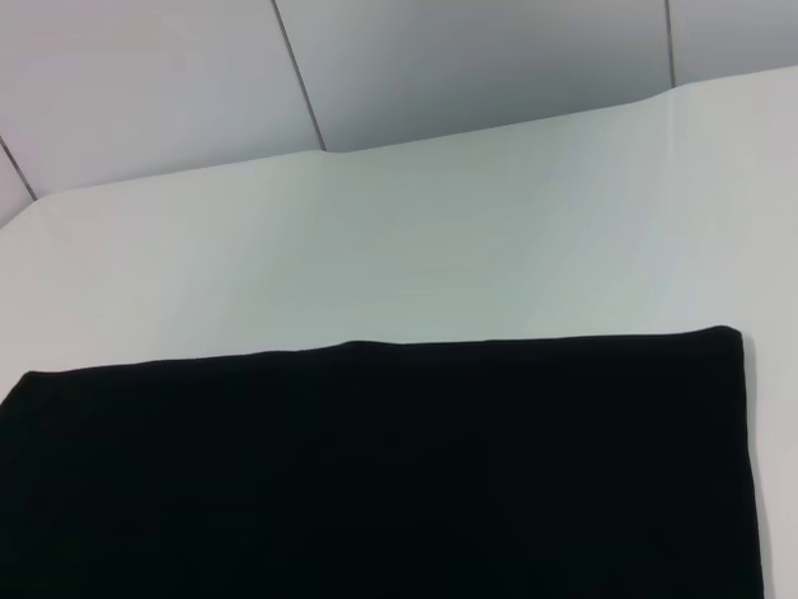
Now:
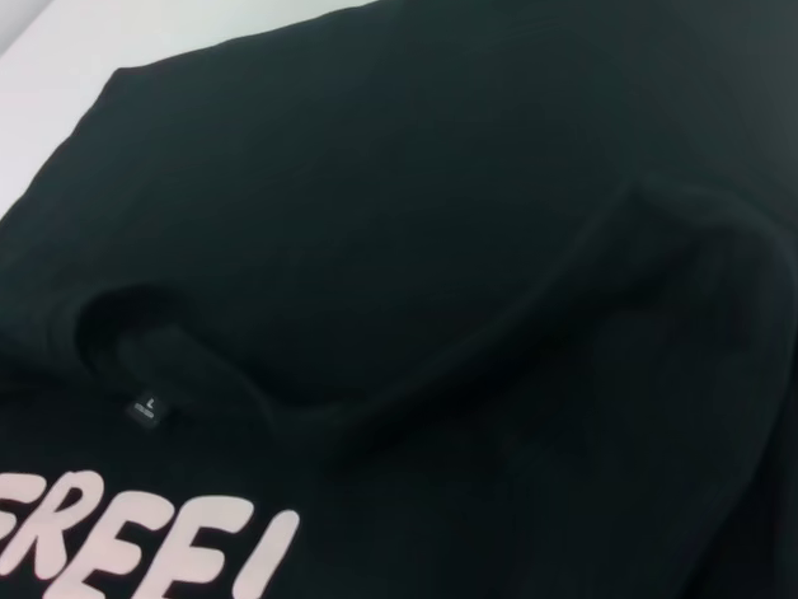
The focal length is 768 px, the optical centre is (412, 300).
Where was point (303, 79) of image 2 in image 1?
[231, 427]
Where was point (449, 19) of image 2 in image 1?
[386, 387]
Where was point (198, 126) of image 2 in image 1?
[110, 466]
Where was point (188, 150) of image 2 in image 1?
[95, 498]
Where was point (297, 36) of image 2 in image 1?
[229, 370]
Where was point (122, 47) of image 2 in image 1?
[36, 338]
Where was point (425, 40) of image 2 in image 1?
[361, 407]
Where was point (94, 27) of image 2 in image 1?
[8, 304]
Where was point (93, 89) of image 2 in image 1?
out of view
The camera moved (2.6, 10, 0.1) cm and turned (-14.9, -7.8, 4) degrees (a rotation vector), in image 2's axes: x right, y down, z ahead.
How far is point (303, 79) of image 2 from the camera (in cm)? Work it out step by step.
Match in image 1: (231, 427)
Lens distortion: small
Without the rotation = (231, 427) rotated by (14.9, 7.8, -4) degrees = (342, 234)
Shift in y = 234 − 79 = 155 px
Pixels from centre = 234 − 300 = -66 px
Depth = (focal length × move down − pixels from centre × move ahead) ÷ shift = (768 × 10 − (-66) × 0.1) ÷ 155 = (7680 − (-6.6)) ÷ 155 = 7686.6 ÷ 155 = 49.6 cm
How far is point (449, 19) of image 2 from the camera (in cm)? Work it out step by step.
Match in image 1: (386, 387)
Lens distortion: small
Without the rotation = (386, 387) rotated by (14.9, 7.8, -4) degrees = (491, 184)
Shift in y = 184 − 19 = 165 px
Pixels from centre = 184 − 300 = -116 px
Depth = (focal length × move down − pixels from centre × move ahead) ÷ shift = (768 × 10 − (-116) × 0.1) ÷ 165 = (7680 − (-11.6)) ÷ 165 = 7691.6 ÷ 165 = 46.6 cm
